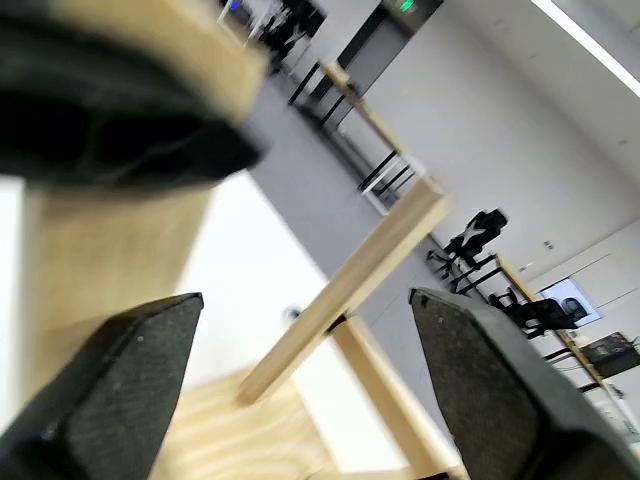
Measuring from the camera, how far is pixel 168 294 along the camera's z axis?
3.95 inches

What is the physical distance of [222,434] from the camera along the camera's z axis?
0.794 ft

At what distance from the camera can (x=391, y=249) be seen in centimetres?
16.8

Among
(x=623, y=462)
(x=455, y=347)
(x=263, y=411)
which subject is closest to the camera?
(x=623, y=462)

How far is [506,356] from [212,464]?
23.9cm

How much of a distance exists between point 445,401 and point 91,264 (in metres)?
0.10

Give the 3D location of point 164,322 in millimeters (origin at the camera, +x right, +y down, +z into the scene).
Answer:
(-37, 15, 74)

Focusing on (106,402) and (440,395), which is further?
(440,395)

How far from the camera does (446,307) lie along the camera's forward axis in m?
0.08

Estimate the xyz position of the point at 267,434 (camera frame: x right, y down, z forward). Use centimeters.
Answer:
(-4.4, 15.1, 26.6)

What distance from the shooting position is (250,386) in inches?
10.26

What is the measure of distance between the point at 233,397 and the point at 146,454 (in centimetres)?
21.5

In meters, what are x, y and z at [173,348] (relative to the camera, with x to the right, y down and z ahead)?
(-0.038, 0.023, 0.080)

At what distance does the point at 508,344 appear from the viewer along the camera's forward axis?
0.06 m

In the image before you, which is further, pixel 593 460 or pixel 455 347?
pixel 455 347

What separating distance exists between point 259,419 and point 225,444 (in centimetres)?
3.7

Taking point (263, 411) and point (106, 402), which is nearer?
point (106, 402)

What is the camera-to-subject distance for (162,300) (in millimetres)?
82

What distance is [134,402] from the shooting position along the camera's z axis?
0.209 ft

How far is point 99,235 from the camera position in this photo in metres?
0.08

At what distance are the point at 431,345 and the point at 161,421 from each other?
0.242ft

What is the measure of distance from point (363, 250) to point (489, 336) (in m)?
0.12

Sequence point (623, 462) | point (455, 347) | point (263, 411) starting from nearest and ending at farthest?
1. point (623, 462)
2. point (455, 347)
3. point (263, 411)
